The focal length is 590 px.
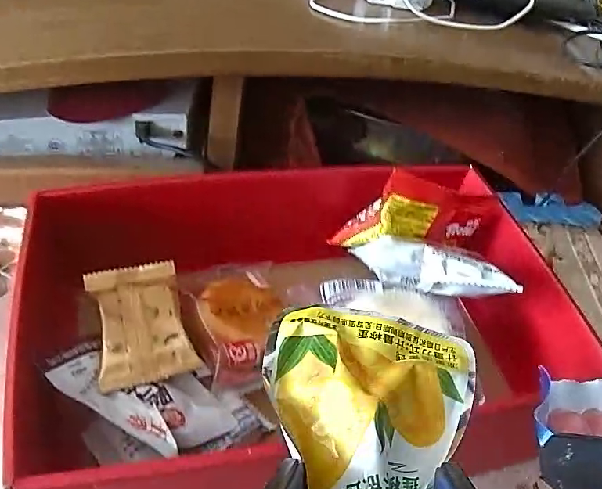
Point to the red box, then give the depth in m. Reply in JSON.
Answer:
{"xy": [251, 213], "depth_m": 0.357}

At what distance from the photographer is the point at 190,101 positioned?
414mm

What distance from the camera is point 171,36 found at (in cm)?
35.1

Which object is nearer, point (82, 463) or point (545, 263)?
point (82, 463)

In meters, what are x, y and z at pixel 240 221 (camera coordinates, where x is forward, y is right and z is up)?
(0.358, -0.037, 0.015)

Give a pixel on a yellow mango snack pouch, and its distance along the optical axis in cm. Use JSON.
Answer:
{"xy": [369, 409], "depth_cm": 15.5}

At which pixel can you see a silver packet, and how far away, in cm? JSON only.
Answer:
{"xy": [439, 272], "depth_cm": 26.6}

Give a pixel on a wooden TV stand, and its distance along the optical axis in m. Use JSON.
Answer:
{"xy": [142, 34], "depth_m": 0.351}

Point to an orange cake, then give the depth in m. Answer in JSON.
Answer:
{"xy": [236, 315], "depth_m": 0.303}

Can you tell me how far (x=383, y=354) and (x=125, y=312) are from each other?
15.6 centimetres

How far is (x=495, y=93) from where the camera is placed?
0.517 meters

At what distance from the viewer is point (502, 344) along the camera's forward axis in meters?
0.343

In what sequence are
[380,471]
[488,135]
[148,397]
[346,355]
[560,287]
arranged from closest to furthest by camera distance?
1. [380,471]
2. [346,355]
3. [148,397]
4. [560,287]
5. [488,135]

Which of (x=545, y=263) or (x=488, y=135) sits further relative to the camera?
(x=488, y=135)

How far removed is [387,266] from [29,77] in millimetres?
241

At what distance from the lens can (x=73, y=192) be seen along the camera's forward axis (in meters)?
0.318

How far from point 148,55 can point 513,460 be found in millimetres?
307

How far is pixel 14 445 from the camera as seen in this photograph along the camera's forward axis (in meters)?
0.193

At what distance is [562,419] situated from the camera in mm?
176

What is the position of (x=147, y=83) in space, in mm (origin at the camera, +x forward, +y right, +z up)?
(424, -117, 124)

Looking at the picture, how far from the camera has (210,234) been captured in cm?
35.8

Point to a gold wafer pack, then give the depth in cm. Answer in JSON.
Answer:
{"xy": [138, 331], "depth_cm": 27.7}

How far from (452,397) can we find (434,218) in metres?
0.175
